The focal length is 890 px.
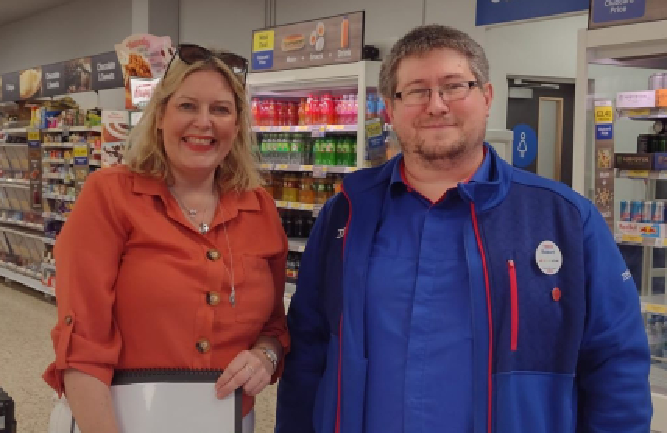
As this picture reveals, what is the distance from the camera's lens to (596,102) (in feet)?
14.1

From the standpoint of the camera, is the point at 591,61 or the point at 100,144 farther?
the point at 100,144

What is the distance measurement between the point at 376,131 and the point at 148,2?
510 centimetres

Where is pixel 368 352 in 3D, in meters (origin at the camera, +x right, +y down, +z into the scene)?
(0.07, 0.27, 1.78)

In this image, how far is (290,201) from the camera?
6644mm

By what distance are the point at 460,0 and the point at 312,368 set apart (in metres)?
5.41

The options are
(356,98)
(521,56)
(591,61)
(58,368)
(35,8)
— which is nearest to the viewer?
(58,368)

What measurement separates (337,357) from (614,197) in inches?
114

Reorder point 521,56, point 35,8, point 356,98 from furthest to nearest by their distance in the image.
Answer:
point 35,8 > point 521,56 > point 356,98

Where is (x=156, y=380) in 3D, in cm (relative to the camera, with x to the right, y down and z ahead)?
(-34, 32, 171)

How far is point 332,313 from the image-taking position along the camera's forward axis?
73.5 inches

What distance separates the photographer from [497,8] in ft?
21.1

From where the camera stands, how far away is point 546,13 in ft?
19.7

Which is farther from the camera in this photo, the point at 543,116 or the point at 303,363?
the point at 543,116

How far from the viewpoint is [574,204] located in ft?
5.86

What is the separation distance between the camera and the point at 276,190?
685 cm

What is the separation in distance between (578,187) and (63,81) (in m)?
6.99

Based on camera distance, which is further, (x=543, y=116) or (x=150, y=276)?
(x=543, y=116)

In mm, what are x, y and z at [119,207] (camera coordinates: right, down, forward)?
(-429, -17, 1751)

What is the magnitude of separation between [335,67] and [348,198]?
4.23m

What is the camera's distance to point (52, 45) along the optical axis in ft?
41.6

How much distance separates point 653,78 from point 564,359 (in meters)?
2.89

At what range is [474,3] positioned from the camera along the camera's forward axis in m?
6.83
